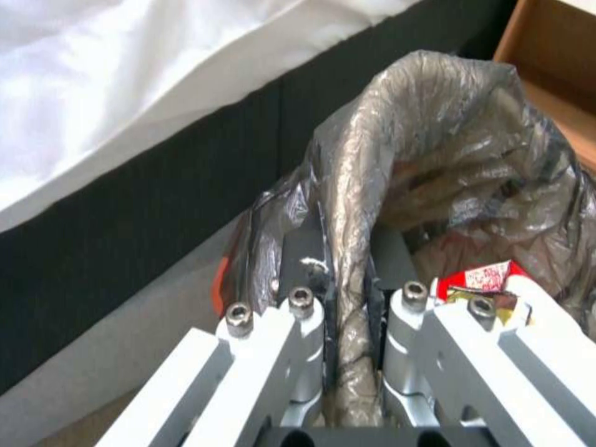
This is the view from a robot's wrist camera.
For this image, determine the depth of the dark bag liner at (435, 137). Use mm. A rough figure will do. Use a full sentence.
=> From the viewpoint of this photo, the dark bag liner at (435, 137) is 169 mm away.
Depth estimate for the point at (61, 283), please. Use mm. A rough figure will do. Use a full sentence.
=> The point at (61, 283) lies at roughly 221 mm from the camera.
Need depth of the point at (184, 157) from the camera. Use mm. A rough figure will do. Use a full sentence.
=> The z-distance from the camera to the point at (184, 157) is 241 mm.
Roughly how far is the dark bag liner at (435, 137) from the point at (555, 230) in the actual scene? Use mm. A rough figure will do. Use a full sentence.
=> The direct distance between the dark bag liner at (435, 137) and the point at (555, 230) works out to 127 mm.
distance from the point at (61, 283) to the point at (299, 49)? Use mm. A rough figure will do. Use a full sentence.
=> Taking depth into account, the point at (61, 283) and the point at (299, 49) are 233 mm apart.
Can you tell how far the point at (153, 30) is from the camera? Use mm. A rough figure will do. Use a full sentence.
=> Measured from the camera, the point at (153, 30) is 120 mm away.
